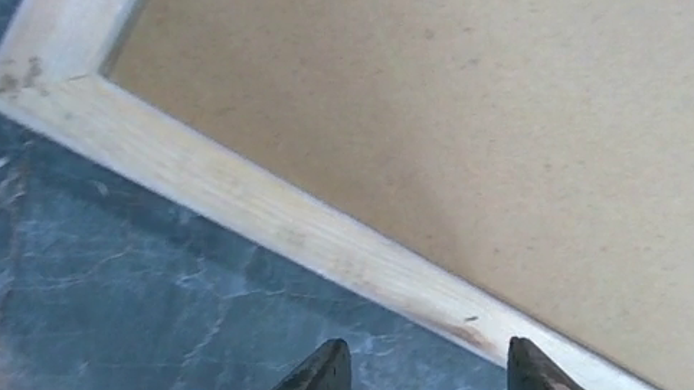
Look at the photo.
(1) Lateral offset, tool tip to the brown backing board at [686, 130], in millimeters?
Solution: right: 76 millimeters
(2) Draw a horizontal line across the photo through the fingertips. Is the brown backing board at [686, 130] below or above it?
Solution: above
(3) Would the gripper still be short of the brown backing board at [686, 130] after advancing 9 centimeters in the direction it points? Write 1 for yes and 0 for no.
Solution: 0
